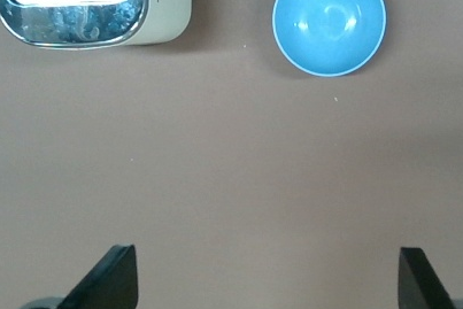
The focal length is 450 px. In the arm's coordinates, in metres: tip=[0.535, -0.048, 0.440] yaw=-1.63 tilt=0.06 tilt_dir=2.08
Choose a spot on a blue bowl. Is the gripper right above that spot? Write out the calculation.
Blue bowl: at (329, 21)
Going straight down, the gripper lands at: (305, 112)
Gap right in the image ~ 0.033 m
Gap up in the image ~ 0.120 m
Image right, in the arm's axes = (cos(yaw), sin(yaw)) = (cos(-1.63), sin(-1.63)) = (-0.059, -0.998)
Image up, in the arm's axes = (-sin(yaw), cos(yaw)) = (0.998, -0.059)
Move = gap right * image right + gap up * image up = 0.033 * (-0.059, -0.998) + 0.120 * (0.998, -0.059) = (0.118, -0.040) m
Goal = tip + move = (0.535, -0.048) + (0.118, -0.040) = (0.653, -0.088) m
Length of the move = sqrt(0.118**2 + (-0.040)**2) = 0.125 m
Lined up (within 0.02 m)? 0.125 >= 0.02, so no
